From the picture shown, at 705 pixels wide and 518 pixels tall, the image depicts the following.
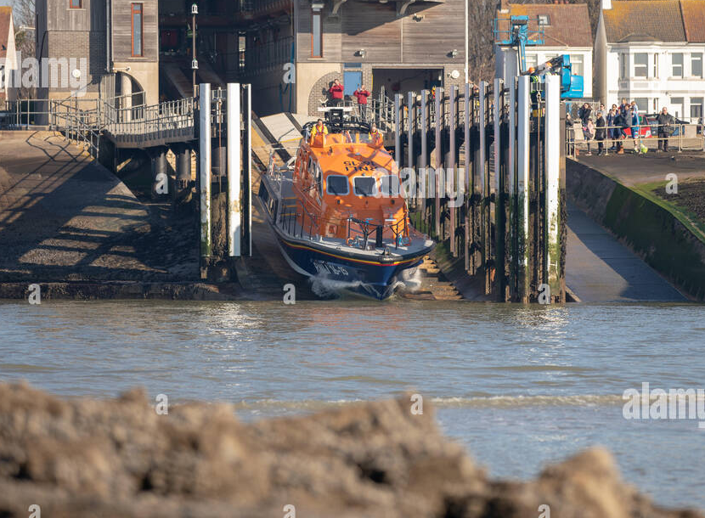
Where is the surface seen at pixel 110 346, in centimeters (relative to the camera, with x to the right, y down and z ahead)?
(-423, 154, 2213)

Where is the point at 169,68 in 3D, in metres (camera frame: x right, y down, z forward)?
(-8.57, -8.94, 58.55)

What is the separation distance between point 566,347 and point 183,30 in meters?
41.5

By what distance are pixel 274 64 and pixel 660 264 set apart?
88.0 feet

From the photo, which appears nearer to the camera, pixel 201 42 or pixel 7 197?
pixel 7 197

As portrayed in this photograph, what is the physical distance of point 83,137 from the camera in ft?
138

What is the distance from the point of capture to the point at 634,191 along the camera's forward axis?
35.8 meters

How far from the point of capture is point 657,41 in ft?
245

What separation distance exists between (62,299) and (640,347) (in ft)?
50.6

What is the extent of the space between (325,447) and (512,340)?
16474 millimetres

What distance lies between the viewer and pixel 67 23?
167ft

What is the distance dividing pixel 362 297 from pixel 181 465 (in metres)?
24.7

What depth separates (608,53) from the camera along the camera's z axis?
7527cm

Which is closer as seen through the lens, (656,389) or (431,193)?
(656,389)

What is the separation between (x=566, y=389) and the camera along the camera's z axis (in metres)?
17.6

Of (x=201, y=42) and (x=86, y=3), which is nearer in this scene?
(x=86, y=3)

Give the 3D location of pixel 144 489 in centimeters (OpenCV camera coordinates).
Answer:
(-103, 115, 630)

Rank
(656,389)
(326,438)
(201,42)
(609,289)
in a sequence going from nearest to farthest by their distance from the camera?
(326,438) → (656,389) → (609,289) → (201,42)

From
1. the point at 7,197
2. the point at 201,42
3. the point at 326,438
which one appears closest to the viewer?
the point at 326,438

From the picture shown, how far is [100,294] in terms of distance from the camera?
102 ft

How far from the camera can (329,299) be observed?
103 ft

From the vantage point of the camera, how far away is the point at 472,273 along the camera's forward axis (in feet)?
109

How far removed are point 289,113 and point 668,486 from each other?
4133cm
